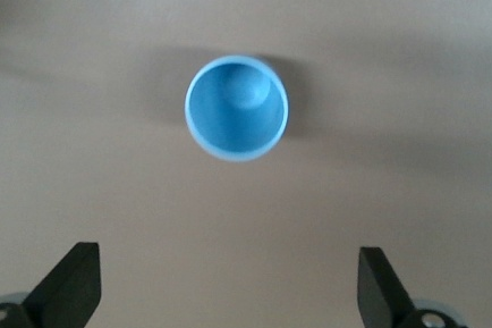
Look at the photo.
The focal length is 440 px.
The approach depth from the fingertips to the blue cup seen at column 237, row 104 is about 28 cm.
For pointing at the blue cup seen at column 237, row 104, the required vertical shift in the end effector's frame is up.
